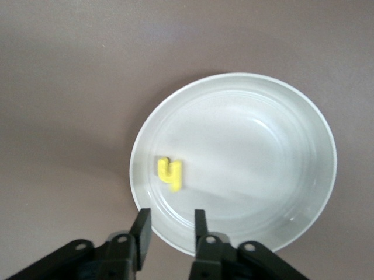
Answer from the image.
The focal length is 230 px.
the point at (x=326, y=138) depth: 208 mm
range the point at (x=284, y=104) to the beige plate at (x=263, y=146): 46 mm
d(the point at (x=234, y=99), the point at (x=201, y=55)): 51 mm
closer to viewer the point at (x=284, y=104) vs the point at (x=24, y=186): the point at (x=284, y=104)
